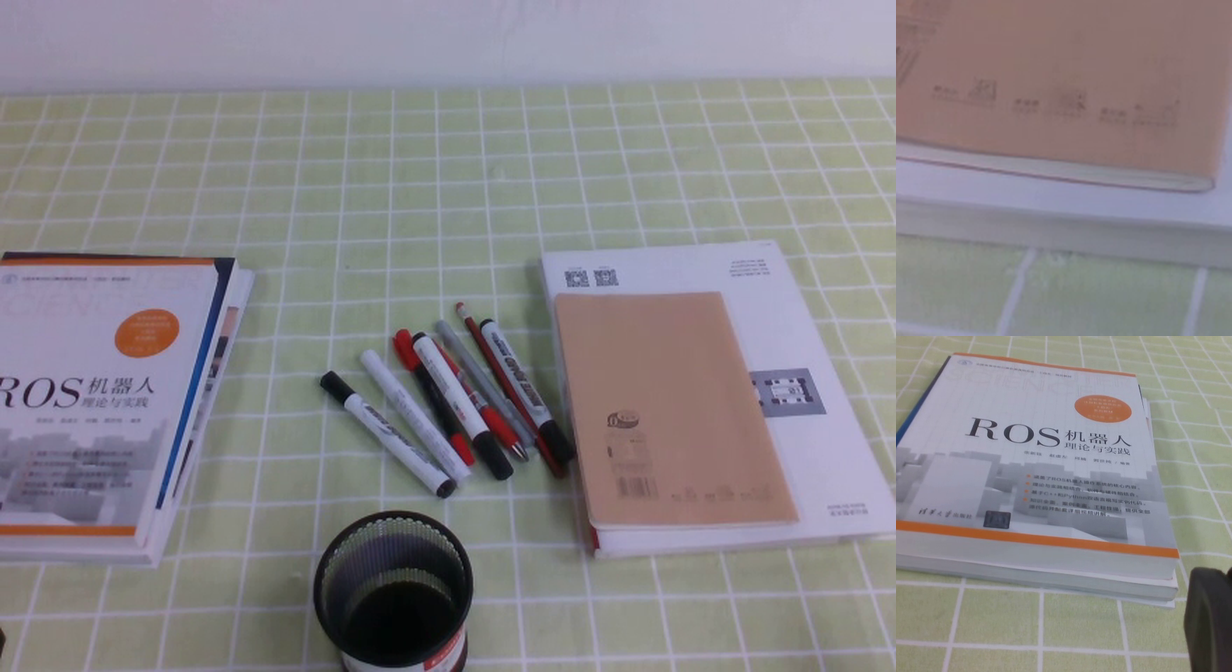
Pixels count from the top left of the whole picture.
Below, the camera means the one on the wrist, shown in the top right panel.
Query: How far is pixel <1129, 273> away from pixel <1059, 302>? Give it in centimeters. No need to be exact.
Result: approx. 2 centimeters
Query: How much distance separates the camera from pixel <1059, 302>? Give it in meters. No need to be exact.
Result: approx. 0.27 meters
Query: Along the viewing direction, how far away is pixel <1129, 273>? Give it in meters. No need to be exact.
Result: approx. 0.28 meters
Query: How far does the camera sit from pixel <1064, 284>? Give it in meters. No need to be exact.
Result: approx. 0.28 meters
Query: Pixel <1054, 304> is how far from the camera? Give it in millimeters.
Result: approx. 274 millimeters
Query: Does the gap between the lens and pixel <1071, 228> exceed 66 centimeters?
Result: no
